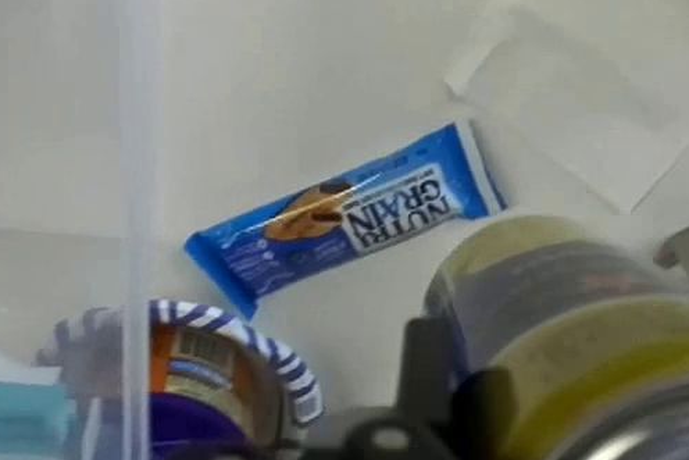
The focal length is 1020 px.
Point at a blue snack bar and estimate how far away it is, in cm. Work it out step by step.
Location: (346, 211)
Edges: (211, 280), (485, 163)
Apparent span = √((485 − 211)² + (280 − 163)²) = 298 px
True span ≈ 13.9 cm
Distance = focal length × true span / apparent span = 1020 × 13.9 / 298 = 47.6 cm
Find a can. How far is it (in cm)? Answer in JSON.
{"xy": [611, 305], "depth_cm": 14.4}
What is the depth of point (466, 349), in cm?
16.0
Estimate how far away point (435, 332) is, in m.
0.154
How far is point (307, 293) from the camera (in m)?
0.499
